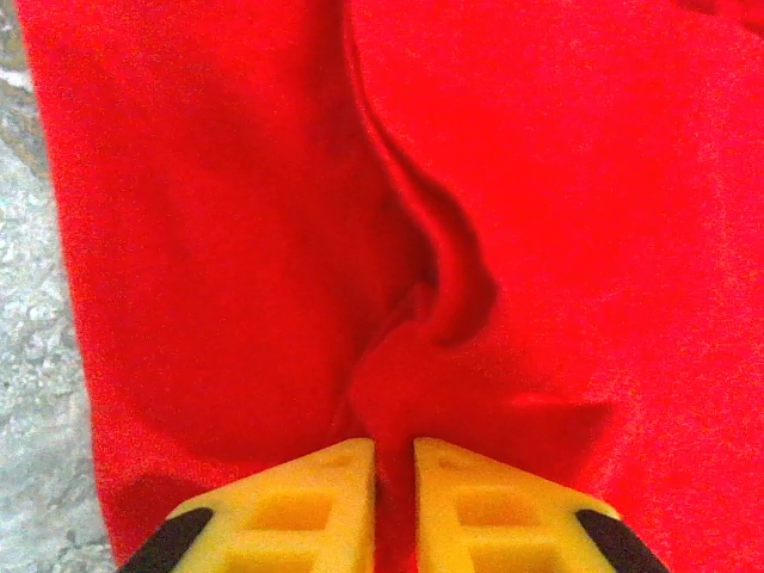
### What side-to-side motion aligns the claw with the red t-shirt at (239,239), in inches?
Left by 1.2in.

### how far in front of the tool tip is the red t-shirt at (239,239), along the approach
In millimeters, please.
Approx. 15mm.

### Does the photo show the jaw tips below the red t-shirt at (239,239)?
Yes.

